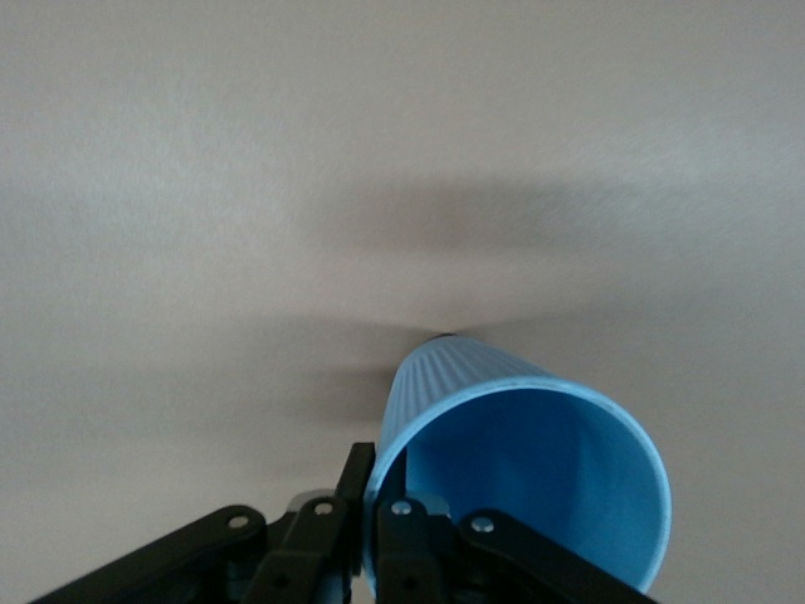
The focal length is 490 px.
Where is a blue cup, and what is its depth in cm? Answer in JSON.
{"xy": [516, 439], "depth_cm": 20.7}
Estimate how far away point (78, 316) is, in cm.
21.4
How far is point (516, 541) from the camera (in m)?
0.104
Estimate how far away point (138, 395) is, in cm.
22.3
